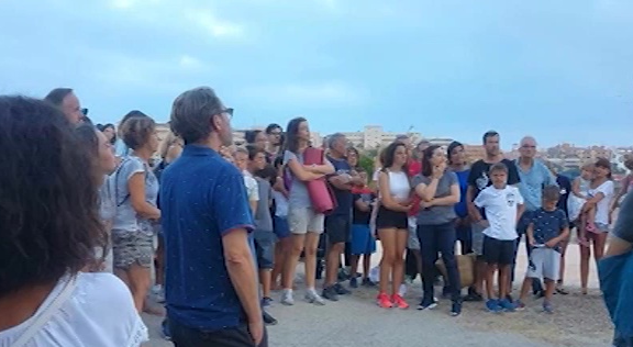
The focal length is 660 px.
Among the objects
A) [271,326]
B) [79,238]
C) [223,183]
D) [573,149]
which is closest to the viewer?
[79,238]

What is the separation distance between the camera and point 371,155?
614 inches

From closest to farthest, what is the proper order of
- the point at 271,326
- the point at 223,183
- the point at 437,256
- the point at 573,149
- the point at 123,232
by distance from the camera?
1. the point at 223,183
2. the point at 123,232
3. the point at 271,326
4. the point at 437,256
5. the point at 573,149

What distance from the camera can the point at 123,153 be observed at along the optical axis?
6.21 metres

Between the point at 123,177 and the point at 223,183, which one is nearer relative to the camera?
the point at 223,183

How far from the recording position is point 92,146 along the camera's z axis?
146 cm

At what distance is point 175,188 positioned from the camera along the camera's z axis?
2.86 m

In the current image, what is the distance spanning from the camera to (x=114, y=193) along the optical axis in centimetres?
508

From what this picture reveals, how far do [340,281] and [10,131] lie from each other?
24.1 ft

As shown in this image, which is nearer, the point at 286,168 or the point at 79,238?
the point at 79,238

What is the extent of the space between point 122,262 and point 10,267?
13.3ft

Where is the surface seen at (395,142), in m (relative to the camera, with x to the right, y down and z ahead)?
(0.95, -0.38, 7.89)

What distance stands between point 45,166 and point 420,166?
7.35m

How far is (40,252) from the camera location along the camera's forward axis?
1299 mm

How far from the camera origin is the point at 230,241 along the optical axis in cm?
272

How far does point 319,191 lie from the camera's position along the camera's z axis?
7306 millimetres

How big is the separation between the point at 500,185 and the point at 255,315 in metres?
5.22

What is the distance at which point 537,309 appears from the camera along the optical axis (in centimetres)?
741

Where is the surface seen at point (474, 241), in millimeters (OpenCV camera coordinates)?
(1836, 783, 7668)

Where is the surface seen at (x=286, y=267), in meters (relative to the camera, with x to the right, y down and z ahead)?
(-0.33, 1.05, 7.49)

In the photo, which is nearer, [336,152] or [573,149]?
[336,152]

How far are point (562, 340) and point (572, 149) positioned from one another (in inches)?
158

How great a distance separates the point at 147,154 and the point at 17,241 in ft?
13.5
